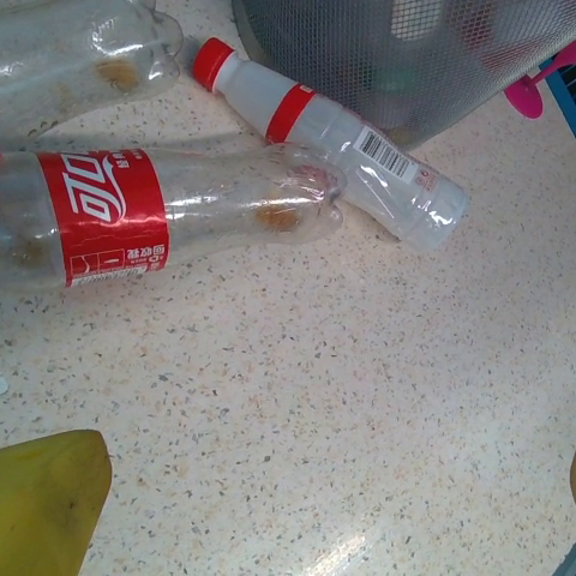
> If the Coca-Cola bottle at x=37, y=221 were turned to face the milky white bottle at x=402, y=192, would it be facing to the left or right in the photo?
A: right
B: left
A
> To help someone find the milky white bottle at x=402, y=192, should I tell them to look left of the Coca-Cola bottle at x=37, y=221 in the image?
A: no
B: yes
A
